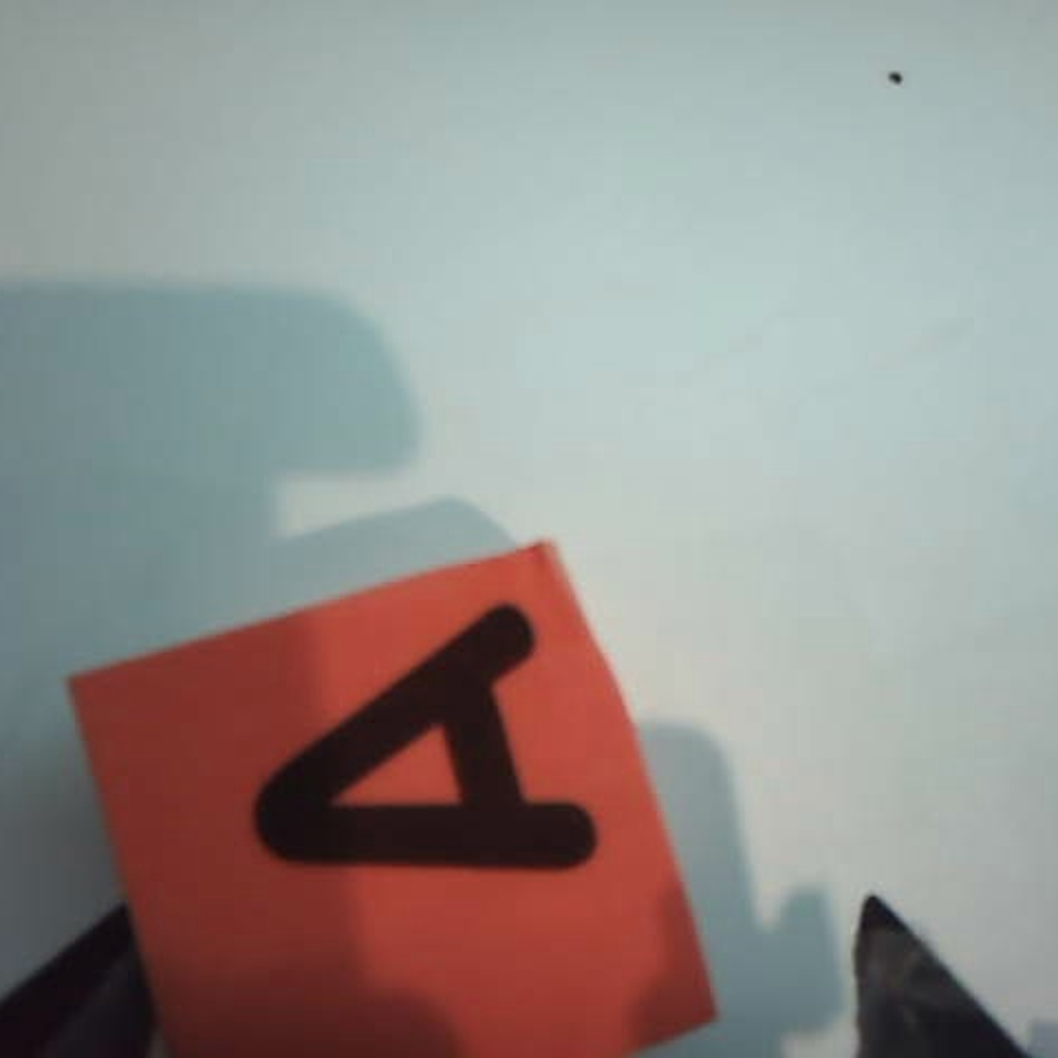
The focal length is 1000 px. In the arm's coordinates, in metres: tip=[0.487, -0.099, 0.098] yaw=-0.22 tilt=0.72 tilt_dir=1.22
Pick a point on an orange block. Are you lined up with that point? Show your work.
Orange block: pixel (389, 832)
Going straight down, the gripper lands at: (507, 932)
Gap right in the image ≈ -0.011 m
Gap up in the image ≈ 0.010 m
Image right, in the arm's axes = (cos(yaw), sin(yaw)) = (cos(-0.22), sin(-0.22)) = (0.976, -0.218)
Image up, in the arm's axes = (-sin(yaw), cos(yaw)) = (0.218, 0.976)
Move = gap right × image right + gap up × image up = -0.011 × (0.976, -0.218) + 0.010 × (0.218, 0.976) = (-0.009, 0.012) m
New position = tip + move = (0.487, -0.099) + (-0.009, 0.012) = (0.478, -0.087) m
Distance to move = √((-0.009)² + 0.012²) = 0.015 m
Lined up (within 0.02 m)? 0.015 < 0.02, so yes
